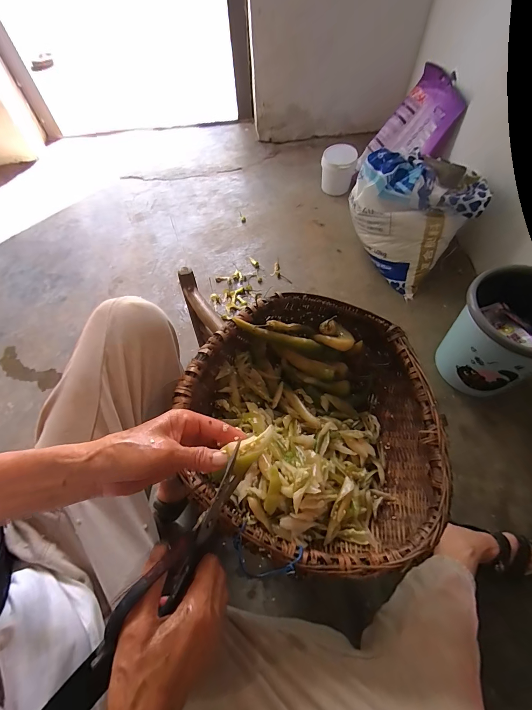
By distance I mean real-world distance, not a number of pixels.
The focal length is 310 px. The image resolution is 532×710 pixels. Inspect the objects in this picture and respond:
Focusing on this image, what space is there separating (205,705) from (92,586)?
16.6 cm

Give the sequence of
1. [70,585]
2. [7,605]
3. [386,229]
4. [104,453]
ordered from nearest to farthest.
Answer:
[104,453], [7,605], [70,585], [386,229]

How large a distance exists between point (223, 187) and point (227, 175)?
0.084 m

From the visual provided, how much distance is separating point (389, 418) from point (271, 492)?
9.34 inches

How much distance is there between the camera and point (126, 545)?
0.352 metres

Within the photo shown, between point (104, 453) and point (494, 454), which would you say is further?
point (494, 454)

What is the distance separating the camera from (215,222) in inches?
50.03

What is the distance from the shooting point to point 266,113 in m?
1.398

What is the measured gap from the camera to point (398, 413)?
19.06 inches

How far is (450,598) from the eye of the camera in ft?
1.587

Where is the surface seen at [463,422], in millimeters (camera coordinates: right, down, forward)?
(532, 180, 829)

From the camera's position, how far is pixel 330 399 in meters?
0.507

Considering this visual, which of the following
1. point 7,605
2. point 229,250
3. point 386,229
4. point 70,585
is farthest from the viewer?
point 229,250

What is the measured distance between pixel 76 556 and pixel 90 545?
0.033 meters

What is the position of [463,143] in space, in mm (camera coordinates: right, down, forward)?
(673, -721, 1052)

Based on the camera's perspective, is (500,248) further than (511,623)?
Yes

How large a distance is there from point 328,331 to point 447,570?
18.02 inches

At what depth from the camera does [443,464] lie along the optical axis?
1.227ft

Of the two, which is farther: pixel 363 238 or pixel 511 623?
pixel 363 238

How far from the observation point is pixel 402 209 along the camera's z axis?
0.939m

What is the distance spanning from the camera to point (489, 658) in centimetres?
61.6

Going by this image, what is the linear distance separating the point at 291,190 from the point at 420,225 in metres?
0.631

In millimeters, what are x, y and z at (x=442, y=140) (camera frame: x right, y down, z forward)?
(657, -795, 1145)
